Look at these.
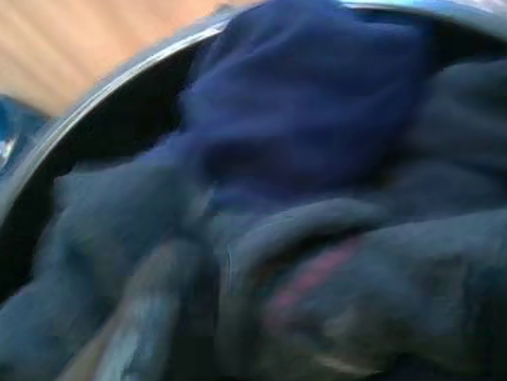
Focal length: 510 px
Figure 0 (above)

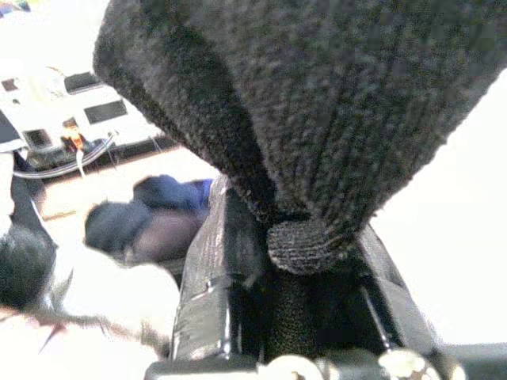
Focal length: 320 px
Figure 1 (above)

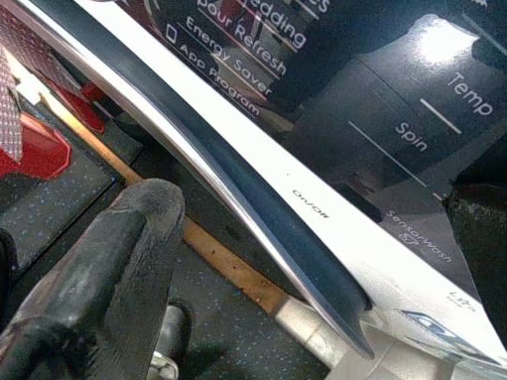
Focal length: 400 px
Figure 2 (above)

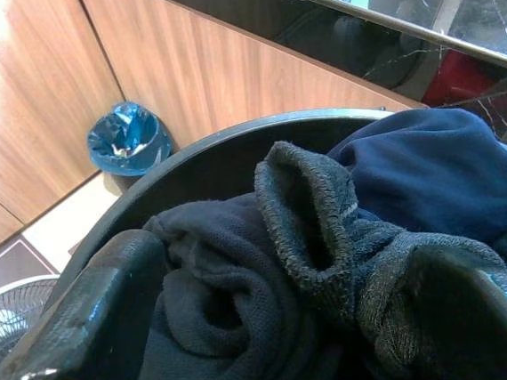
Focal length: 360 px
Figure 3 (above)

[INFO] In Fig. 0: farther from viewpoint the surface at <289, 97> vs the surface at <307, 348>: the surface at <289, 97>
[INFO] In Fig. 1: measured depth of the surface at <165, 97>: 2.3 in
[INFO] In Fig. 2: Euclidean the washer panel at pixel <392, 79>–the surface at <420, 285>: 4.0 in
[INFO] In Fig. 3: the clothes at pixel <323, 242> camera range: 4.1 in
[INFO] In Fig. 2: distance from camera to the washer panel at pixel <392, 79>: 3.4 in
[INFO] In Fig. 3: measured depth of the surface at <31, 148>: 35.7 in
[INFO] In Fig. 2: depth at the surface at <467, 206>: 3.4 in
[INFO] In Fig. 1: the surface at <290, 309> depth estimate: 2.4 in
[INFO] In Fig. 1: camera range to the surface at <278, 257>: 2.4 in
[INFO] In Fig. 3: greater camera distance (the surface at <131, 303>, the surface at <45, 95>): the surface at <45, 95>
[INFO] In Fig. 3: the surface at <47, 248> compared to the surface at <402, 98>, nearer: the surface at <402, 98>
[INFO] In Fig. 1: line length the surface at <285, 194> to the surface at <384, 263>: 0.9 in
